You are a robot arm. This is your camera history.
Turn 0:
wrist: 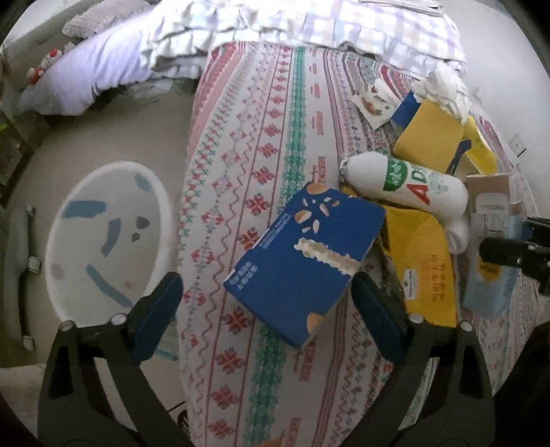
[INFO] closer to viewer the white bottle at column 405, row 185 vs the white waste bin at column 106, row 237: the white bottle
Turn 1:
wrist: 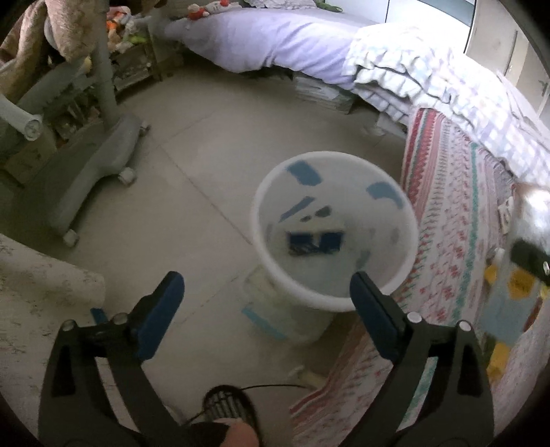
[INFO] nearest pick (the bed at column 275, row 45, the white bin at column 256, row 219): the white bin
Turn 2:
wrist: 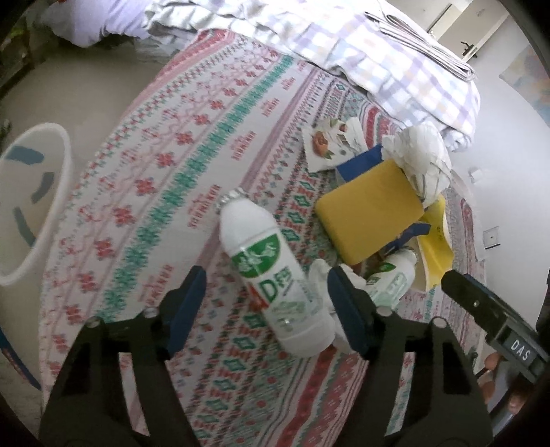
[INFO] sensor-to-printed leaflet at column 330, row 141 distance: 21 cm
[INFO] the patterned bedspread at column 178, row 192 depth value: 15 cm
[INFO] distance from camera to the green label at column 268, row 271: 11 cm
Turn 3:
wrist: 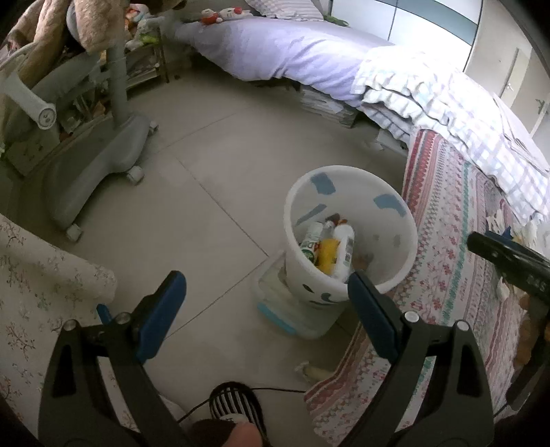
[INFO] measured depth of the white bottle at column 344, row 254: 31 cm
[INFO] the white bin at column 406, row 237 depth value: 24 cm
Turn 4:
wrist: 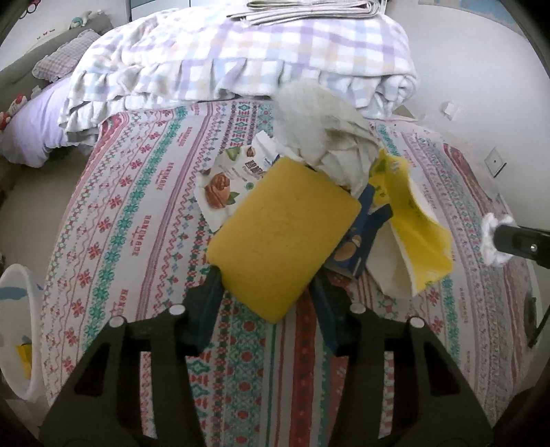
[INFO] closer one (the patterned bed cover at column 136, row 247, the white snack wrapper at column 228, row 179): the patterned bed cover
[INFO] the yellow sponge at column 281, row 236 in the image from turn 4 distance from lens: 11 cm
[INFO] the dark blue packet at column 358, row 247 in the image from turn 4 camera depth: 14 cm
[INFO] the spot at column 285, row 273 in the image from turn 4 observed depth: 11 cm
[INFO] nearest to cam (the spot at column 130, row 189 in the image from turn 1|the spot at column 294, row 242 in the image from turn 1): the spot at column 294, row 242 in the image from turn 1
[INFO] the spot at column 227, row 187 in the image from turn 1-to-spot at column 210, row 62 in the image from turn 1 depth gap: 56 cm
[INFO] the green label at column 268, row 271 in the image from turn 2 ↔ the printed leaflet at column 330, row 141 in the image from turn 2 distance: 17 cm
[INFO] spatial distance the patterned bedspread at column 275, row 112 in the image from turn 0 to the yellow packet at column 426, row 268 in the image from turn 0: 20 cm
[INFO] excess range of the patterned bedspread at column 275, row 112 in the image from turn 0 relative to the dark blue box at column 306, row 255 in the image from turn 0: 10 cm
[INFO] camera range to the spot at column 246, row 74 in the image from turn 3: 81 cm
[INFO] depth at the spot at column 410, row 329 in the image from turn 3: 6 cm
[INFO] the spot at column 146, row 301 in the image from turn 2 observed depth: 11 cm
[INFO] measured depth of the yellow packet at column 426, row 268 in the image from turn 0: 12 cm
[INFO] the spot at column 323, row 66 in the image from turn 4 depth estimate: 21 cm
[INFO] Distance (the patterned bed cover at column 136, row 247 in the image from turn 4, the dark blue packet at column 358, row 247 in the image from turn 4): 17 cm
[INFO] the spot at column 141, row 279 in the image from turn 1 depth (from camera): 46 cm
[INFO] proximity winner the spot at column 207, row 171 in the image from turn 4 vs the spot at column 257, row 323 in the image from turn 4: the spot at column 257, row 323 in the image from turn 4
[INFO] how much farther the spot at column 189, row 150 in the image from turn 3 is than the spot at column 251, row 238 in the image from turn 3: 17 cm
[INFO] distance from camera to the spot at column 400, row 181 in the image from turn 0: 13 cm
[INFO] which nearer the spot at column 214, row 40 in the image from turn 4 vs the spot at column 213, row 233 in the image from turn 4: the spot at column 213, row 233 in the image from turn 4
